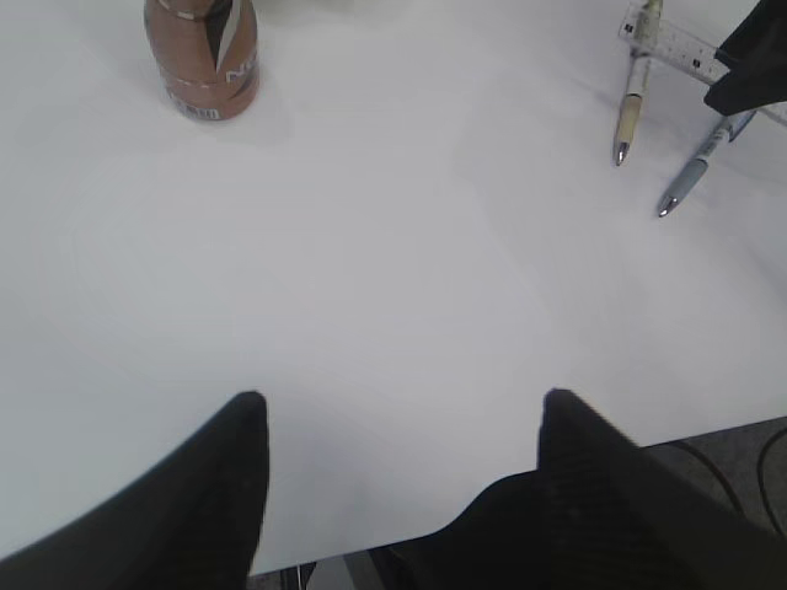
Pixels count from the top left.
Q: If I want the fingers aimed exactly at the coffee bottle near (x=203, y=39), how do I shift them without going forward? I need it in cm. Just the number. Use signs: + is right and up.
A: [-9.7, 7.3]
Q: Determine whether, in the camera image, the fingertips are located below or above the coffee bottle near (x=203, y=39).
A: below
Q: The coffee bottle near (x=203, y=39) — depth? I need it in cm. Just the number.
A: 29.9
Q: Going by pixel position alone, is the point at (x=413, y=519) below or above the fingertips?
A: below
